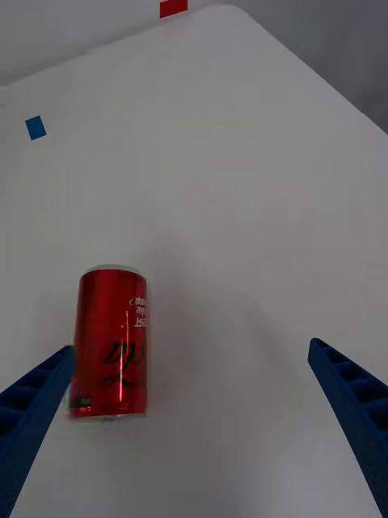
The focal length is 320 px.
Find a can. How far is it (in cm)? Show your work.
Position in the image: (111, 344)
Edges: (108, 267), (108, 417)
Span in pixels = 417 - 267 = 150 px
Actual span ≈ 10.0 cm
Distance from the camera = focal length · actual span / span in pixels = 320 · 10.0 / 150 = 21.3 cm
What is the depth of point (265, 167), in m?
0.326
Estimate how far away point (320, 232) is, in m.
0.289
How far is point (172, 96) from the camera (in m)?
0.383
